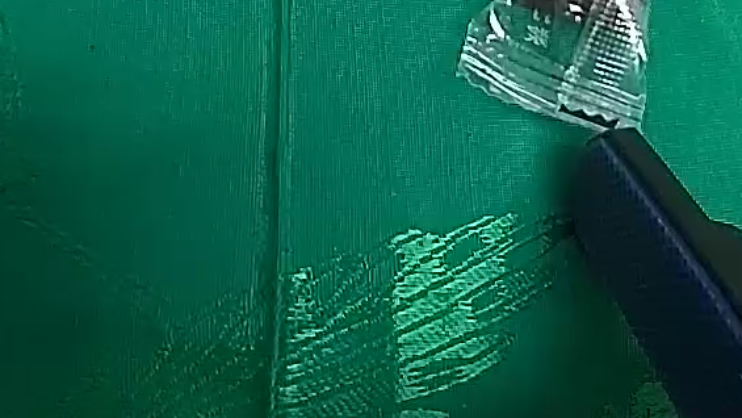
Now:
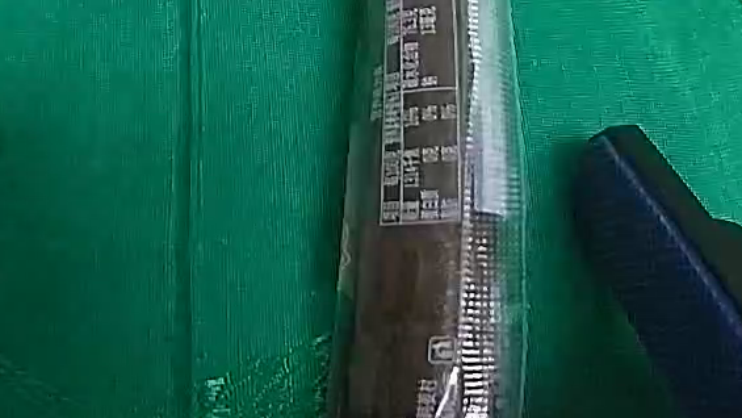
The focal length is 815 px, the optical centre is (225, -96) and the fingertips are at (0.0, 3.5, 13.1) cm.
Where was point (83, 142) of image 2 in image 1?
[176, 47]
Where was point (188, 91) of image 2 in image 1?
[278, 2]
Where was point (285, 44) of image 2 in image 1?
out of view
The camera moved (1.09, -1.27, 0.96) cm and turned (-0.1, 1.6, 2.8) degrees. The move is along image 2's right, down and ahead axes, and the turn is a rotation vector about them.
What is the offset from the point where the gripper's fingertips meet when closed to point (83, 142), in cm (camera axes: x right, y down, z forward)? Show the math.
Same point in image 1: (176, 47)
Lens distortion: too large to triangulate
Depth ≈ 11.5 cm
Right of the camera ≈ -2.1 cm
Down from the camera ≈ 3.5 cm
Offset = (right, down, depth) − fingertips = (-2.1, 3.5, 11.5) − (0.0, 3.5, 13.1) = (-2.1, 0.0, -1.6) cm
Would closing now pinch that exact spot? maybe
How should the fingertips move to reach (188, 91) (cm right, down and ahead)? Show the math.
Same point in image 1: (278, 2)
Lens distortion: small
With the camera's turn undone = (278, 2) rotated by (0.1, -1.6, -2.8) degrees = (260, -2)
Parallax in y = -2 − 91 = -93 px
Pixels from centre = -2 − (-96) = 94 px
Depth = (focal length × move down − pixels from centre × move ahead) / parallax = (815 × (-1.27) − 94 × 0.96) / (-93) = (-1035.05 − 90.24) / (-93) = -1125.29 / (-93) = 12.1 cm
Right of the camera = (x − centre x) × depth / focal length = (188 − 225) × 12.1 / 815 = -0.5 cm
Down from the camera = (y − centre y) × depth / focal length = (91 − (-96)) × 12.1 / 815 = 2.8 cm
Offset = (right, down, depth) − fingertips = (-0.5, 2.8, 12.1) − (0.0, 3.5, 13.1) = (-0.5, -0.7, -1.0) cm
Would closing now pinch that exact spot? yes
